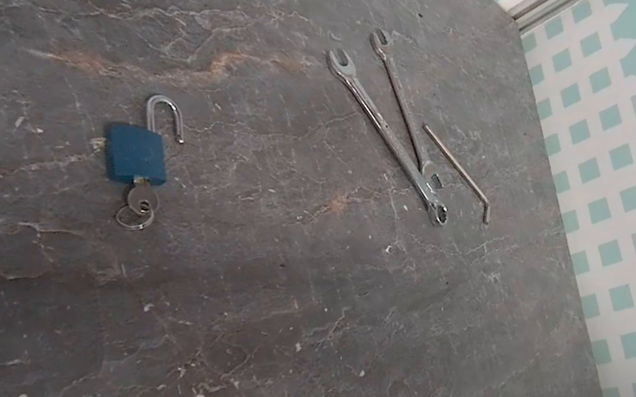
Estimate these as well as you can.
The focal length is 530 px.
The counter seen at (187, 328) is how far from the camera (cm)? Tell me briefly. The depth of the counter seen at (187, 328) is 28.9 cm.
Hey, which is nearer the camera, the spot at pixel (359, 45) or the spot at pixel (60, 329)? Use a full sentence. In this photo, of the spot at pixel (359, 45) and the spot at pixel (60, 329), the one closer to the camera is the spot at pixel (60, 329).
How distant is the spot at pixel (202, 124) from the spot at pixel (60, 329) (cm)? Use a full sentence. A string stretched from the spot at pixel (60, 329) to the spot at pixel (202, 124) would measure 12.9 cm.
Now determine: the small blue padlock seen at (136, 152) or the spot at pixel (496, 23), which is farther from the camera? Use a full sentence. Looking at the small blue padlock seen at (136, 152) and the spot at pixel (496, 23), the one further back is the spot at pixel (496, 23).
